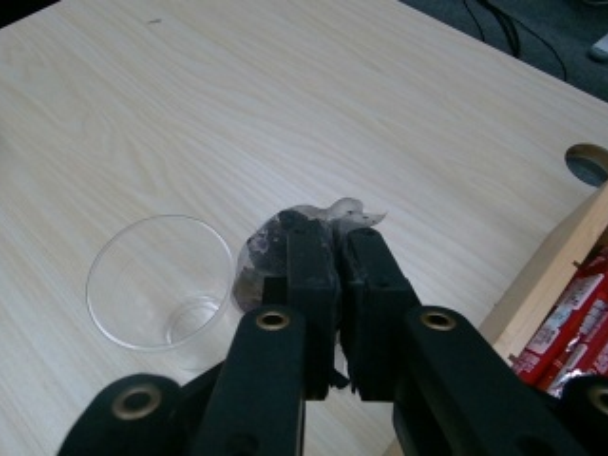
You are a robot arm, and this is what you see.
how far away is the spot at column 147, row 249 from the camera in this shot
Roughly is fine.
23 cm
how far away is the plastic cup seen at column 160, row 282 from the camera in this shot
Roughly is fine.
25 cm
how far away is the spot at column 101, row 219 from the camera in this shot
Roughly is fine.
32 cm
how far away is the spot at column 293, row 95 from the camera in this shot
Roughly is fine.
39 cm
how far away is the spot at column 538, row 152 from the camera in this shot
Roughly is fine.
36 cm
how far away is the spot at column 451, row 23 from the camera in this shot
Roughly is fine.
153 cm
